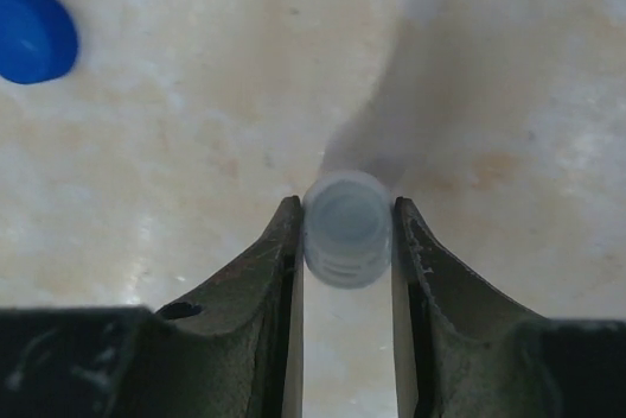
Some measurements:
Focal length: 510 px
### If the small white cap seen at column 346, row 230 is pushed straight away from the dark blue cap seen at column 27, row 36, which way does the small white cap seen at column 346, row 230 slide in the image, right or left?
Right

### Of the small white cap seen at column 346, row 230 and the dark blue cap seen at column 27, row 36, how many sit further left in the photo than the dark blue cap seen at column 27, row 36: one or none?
None

